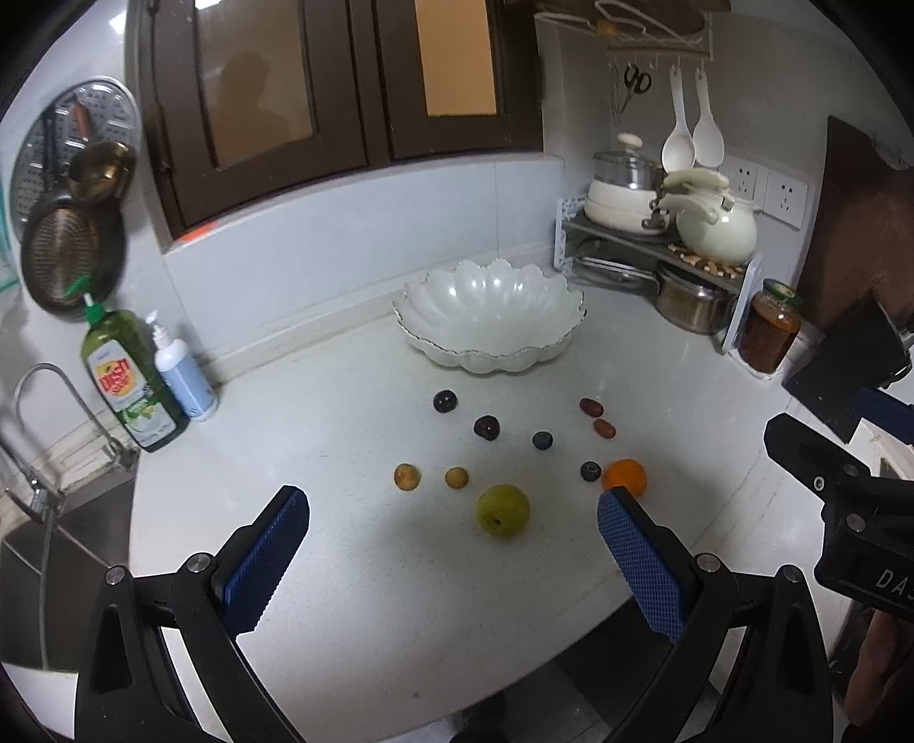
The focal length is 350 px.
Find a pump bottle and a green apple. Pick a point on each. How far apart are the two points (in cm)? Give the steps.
Pump bottle: pixel (183, 372), depth ≈ 39.7 cm
Green apple: pixel (503, 510), depth ≈ 28.5 cm
Difference in the image plane ≈ 44.9 cm
Depth difference = 39.7 - 28.5 = 11.2 cm
Distance = √(difference in the image plane² + depth difference²) = √(44.9² + 11.2²) = 46.3 cm
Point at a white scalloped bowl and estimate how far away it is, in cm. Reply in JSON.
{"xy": [490, 320], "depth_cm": 57.0}
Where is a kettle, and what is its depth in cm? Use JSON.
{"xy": [709, 229], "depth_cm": 40.8}
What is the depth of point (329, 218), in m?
0.486
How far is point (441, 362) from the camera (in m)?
0.452
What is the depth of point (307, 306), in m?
0.554
